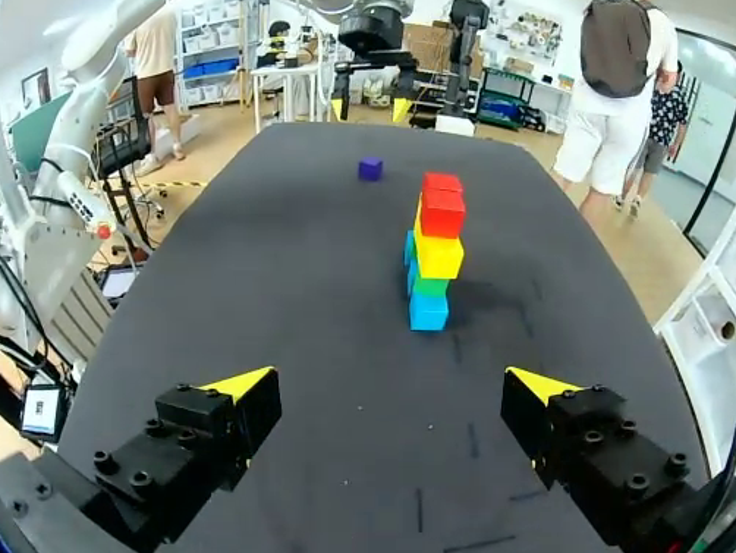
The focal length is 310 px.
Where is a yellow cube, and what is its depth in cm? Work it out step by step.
Location: (440, 255)
Edge pixels: (415, 244), (461, 244)
Span in the image = 461 − 415 = 46 px
True span ≈ 3.9 cm
Distance = focal length × true span / span in the image = 310 × 3.9 / 46 = 26.3 cm
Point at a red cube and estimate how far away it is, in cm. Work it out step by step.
Location: (443, 207)
Edge pixels: (441, 236), (444, 191)
Span in the image = √((444 − 441)² + (236 − 191)²) = 45 px
True span ≈ 3.8 cm
Distance = focal length × true span / span in the image = 310 × 3.8 / 45 = 26.2 cm
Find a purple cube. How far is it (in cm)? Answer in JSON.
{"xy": [371, 167], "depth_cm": 48.5}
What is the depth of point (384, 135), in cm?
66.7
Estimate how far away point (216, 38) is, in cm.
268.6
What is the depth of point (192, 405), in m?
0.061
